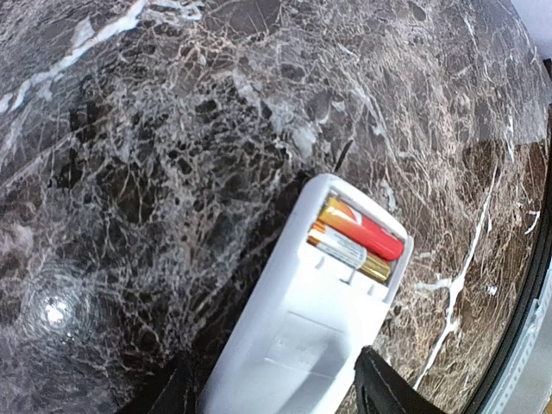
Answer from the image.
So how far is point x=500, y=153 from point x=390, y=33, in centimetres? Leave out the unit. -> 13.3
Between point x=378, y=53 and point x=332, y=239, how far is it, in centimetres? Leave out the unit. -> 10.0
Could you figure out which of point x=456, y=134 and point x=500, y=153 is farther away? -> point x=500, y=153
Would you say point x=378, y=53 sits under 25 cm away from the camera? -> yes
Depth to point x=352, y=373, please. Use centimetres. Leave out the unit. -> 8.2
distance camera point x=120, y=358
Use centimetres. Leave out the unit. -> 8.6
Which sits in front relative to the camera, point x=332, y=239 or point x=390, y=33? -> point x=332, y=239
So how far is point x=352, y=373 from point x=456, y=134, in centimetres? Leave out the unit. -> 15.0
